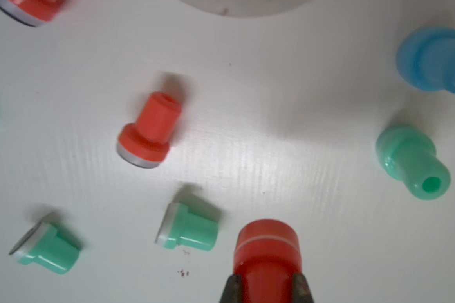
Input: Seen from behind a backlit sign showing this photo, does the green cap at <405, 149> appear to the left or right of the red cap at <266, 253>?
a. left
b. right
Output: a.
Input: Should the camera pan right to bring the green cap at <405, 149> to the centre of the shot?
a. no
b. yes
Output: b.
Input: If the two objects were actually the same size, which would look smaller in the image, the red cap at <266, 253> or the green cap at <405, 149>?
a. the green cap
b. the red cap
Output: a.
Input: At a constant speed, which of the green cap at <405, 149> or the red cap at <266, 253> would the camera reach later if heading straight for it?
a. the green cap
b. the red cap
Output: a.
